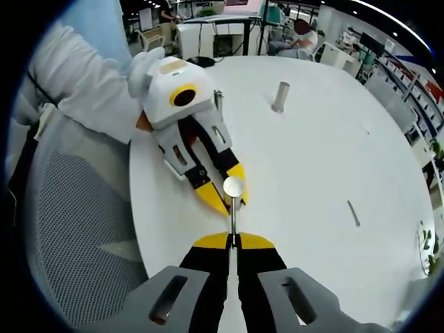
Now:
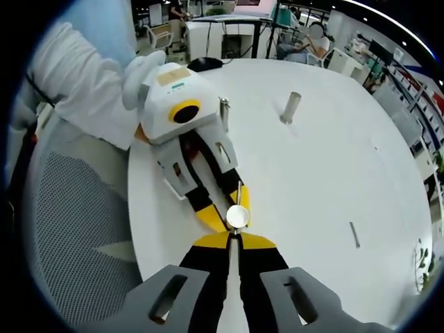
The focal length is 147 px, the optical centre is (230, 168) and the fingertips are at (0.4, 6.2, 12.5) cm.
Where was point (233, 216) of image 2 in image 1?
[229, 186]
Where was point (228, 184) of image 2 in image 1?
[224, 162]
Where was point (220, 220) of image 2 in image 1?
[218, 198]
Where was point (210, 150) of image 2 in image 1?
[207, 133]
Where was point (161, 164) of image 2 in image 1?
[162, 147]
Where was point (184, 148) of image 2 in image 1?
[183, 134]
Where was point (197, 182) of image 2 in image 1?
[195, 161]
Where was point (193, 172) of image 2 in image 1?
[191, 153]
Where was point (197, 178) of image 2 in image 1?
[195, 158]
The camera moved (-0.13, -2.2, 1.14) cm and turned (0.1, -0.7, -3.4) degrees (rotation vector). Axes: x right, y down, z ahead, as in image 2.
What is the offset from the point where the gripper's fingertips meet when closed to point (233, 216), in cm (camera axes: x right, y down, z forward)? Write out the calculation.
Same point in image 1: (229, 186)
Lens distortion: small
Without the rotation = (229, 186) rotated by (-0.1, 0.7, 3.4) degrees = (230, 186)
Shift in y = 186 - 216 = -30 px
Pixels from centre = 186 - 168 = 18 px
Depth = (focal length × move down - pixels from centre × move ahead) / shift = (147 × (-2.2) - 18 × 1.14) / (-30) = (-323.4 - 20.52) / (-30) = -343.92 / (-30) = 11.5 cm
Right of the camera ≈ 0.3 cm
Down from the camera ≈ 3.9 cm
Offset = (right, down, depth) - fingertips = (0.3, 3.9, 11.5) - (0.4, 6.2, 12.5) = (-0.1, -2.3, -1.0) cm
Between the fingers? no
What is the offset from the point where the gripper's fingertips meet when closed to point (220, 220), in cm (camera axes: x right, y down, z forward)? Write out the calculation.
Same point in image 1: (218, 198)
Lens distortion: too large to triangulate
Depth by eye ≈ 14.6 cm
Right of the camera ≈ -1.0 cm
Down from the camera ≈ 5.4 cm
Offset = (right, down, depth) - fingertips = (-1.0, 5.4, 14.6) - (0.4, 6.2, 12.5) = (-1.4, -0.8, 2.1) cm
Between the fingers? no
